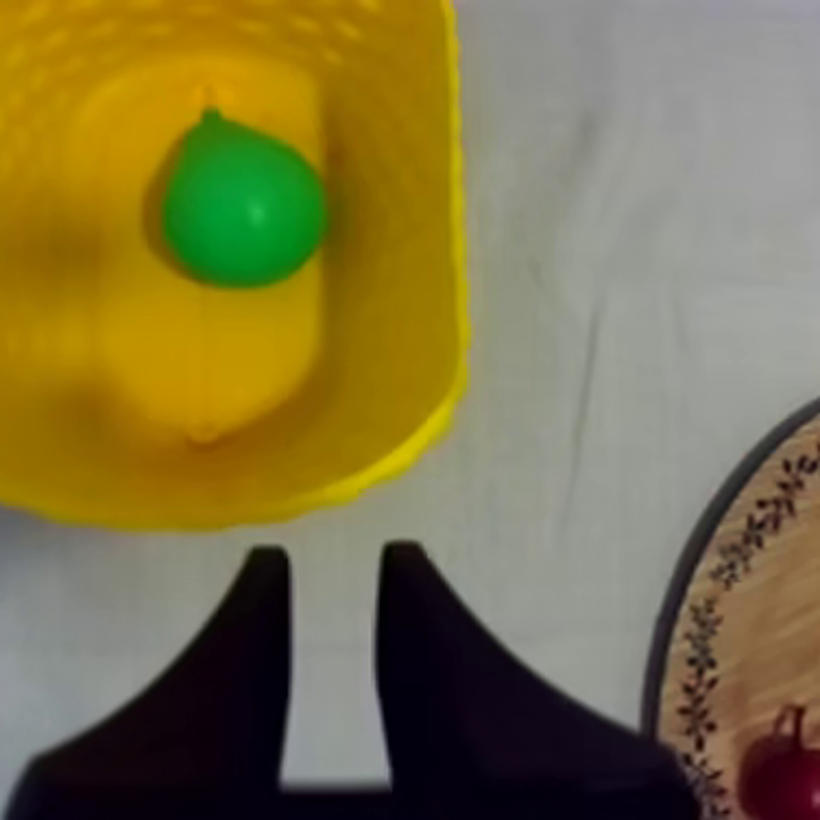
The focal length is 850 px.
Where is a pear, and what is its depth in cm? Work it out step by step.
Location: (240, 203)
Edges: (168, 174), (315, 247)
Size in the image = √((315 - 168)² + (247 - 174)²) = 164 px
True size ≈ 6.8 cm
Distance from the camera = focal length × true size / size in the image = 850 × 6.8 / 164 = 35.2 cm
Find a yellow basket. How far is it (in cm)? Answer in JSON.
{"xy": [27, 328], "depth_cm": 33.7}
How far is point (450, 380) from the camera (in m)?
0.273
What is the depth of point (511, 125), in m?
0.411
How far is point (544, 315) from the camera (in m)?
0.404
